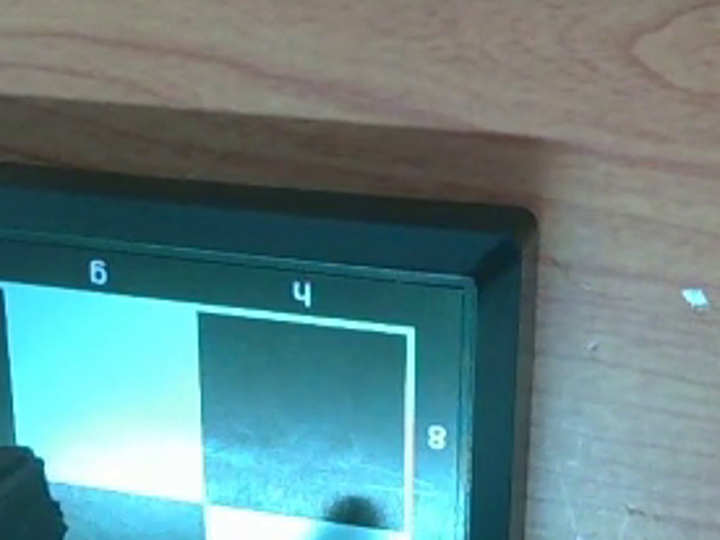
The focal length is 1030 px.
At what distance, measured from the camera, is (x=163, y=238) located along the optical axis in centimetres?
15.3

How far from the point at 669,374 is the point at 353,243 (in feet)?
0.17

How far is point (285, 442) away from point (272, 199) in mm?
36

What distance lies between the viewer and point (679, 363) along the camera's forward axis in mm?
151

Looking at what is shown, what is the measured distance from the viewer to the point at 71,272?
15.9 centimetres

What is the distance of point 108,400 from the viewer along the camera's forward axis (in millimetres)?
164

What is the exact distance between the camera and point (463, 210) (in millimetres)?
150

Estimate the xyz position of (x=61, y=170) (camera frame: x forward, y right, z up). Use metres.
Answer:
(0.172, -0.048, 0.016)

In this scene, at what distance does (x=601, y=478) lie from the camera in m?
0.16

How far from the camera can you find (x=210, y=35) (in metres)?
0.16

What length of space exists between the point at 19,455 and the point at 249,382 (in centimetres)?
6.4

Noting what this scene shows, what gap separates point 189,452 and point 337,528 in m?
0.03

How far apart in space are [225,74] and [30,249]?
3.9 cm

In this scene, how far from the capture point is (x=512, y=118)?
147mm

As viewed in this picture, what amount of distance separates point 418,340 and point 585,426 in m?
0.03

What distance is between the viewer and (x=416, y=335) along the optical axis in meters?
0.14

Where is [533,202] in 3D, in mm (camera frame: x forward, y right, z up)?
(150, 26, 10)

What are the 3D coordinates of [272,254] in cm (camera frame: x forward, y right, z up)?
(14.8, -1.2, 0.2)
